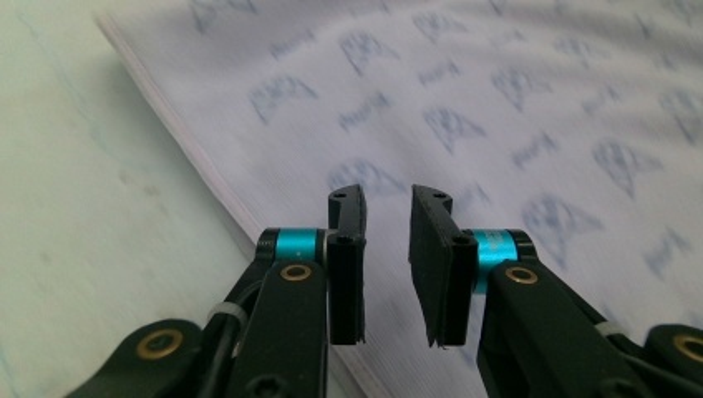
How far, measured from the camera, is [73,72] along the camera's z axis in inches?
6.93

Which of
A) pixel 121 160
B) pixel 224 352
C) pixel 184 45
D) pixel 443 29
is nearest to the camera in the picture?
pixel 224 352

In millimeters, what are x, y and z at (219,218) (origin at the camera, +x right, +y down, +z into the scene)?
(-51, 7, 139)

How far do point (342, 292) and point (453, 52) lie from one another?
173 millimetres

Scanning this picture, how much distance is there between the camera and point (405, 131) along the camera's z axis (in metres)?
0.169

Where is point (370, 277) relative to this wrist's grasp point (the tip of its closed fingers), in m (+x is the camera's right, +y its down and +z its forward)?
(-0.003, 0.020, 0.013)

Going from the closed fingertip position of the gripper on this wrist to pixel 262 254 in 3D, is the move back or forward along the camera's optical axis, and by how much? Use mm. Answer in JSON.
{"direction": "back", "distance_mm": 32}

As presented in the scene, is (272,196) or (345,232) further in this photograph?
(272,196)

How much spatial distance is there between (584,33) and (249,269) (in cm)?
24.1

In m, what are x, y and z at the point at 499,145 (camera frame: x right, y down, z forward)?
(0.069, -0.025, 0.169)

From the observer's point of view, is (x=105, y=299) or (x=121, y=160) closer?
(x=105, y=299)

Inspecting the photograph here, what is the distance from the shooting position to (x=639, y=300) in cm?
13.3

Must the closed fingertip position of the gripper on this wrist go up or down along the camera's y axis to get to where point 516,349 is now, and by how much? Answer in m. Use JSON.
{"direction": "down", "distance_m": 0.018}

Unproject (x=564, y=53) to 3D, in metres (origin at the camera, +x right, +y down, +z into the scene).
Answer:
(0.124, -0.085, 0.208)

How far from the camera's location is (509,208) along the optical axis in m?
0.150

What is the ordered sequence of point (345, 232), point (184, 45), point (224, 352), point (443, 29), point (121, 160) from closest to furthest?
point (224, 352) < point (345, 232) < point (121, 160) < point (184, 45) < point (443, 29)

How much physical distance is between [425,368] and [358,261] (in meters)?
0.061

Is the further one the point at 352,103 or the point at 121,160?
the point at 352,103

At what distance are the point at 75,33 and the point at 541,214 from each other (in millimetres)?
250

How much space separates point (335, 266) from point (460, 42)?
182 mm

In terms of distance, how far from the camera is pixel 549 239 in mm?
144

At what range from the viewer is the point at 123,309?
0.119m

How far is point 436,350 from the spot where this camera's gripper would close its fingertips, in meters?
0.047

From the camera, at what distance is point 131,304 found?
120 mm

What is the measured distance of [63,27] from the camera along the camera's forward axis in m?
0.194

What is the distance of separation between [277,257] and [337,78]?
0.128 m

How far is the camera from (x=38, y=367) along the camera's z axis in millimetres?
109
